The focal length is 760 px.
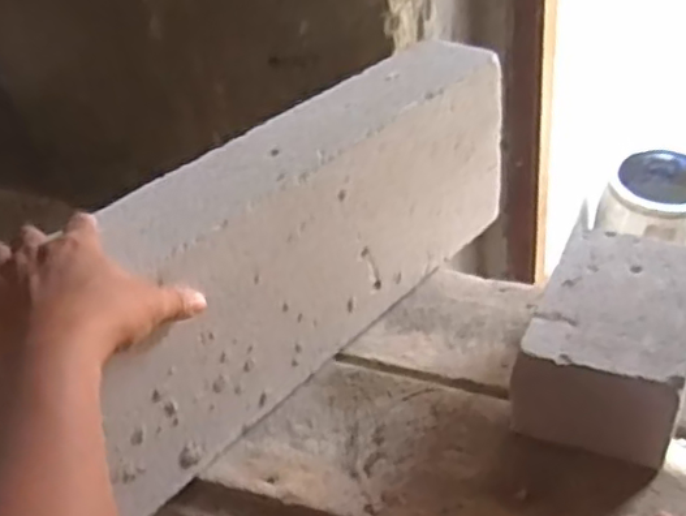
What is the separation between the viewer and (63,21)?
1187mm

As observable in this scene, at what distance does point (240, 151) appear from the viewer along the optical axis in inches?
26.92

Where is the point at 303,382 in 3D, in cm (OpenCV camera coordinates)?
(-3.5, 11.8, 71.5)

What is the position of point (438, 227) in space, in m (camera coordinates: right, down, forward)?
(0.103, -0.030, 0.811)

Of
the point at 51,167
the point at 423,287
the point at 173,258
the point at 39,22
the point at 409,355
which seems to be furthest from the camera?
the point at 51,167

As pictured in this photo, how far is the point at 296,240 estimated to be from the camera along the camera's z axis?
65.2cm

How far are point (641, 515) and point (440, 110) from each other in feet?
1.389

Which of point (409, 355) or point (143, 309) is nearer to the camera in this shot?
point (143, 309)

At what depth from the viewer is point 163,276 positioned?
562 millimetres

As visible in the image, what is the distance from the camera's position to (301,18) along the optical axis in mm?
1021

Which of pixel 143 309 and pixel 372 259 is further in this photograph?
pixel 372 259

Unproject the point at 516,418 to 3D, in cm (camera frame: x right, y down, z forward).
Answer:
(14.8, 13.7, 62.2)

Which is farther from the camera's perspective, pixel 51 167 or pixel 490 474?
pixel 51 167

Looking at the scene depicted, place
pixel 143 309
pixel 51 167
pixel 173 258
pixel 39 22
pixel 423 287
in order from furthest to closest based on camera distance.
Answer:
pixel 51 167 > pixel 39 22 > pixel 423 287 > pixel 173 258 > pixel 143 309

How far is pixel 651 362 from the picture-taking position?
55.0 cm

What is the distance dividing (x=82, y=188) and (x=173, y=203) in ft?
2.588

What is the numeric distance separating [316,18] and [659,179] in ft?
5.141

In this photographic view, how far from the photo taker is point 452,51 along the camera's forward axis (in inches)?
32.49

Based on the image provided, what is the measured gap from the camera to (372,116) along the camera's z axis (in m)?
0.715

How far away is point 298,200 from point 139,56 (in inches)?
24.34

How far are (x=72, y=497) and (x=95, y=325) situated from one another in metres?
0.124

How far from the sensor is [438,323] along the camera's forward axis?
775 millimetres

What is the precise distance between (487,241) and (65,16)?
0.740m
